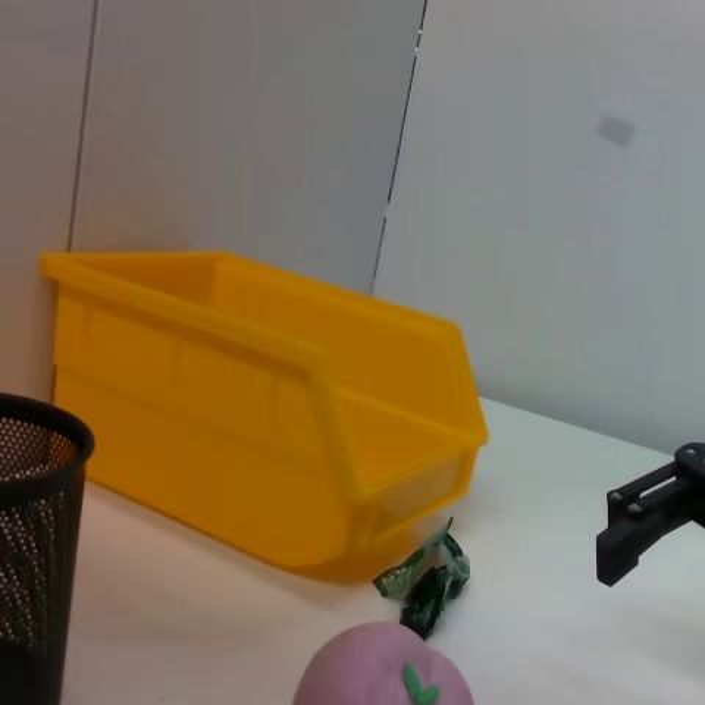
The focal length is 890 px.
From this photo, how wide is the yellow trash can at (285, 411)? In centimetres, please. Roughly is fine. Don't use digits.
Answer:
Twenty-four centimetres.
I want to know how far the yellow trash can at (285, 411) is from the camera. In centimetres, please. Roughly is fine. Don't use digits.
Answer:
Forty-two centimetres.
